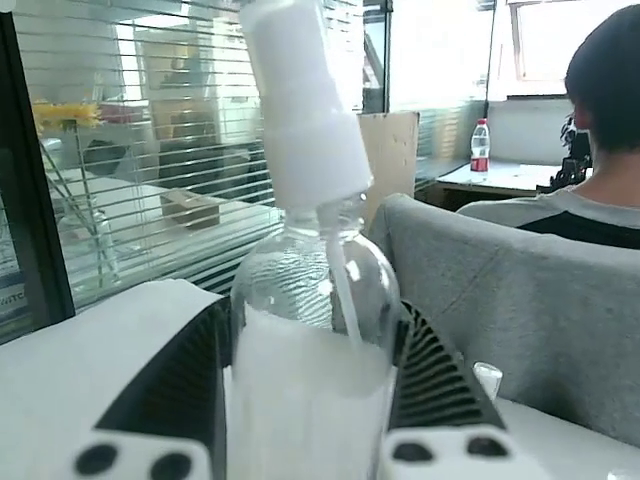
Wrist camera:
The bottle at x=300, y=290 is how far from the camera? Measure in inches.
Its depth is about 4.4 inches.
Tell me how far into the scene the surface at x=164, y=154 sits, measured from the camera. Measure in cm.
Estimated at 68.1 centimeters.
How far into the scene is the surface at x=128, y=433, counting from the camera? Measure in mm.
Close to 75 millimeters.
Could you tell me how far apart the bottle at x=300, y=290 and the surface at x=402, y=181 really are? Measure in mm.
My estimate is 985 millimeters.
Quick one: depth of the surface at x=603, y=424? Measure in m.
0.437 meters.
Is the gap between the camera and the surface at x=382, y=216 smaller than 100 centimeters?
yes
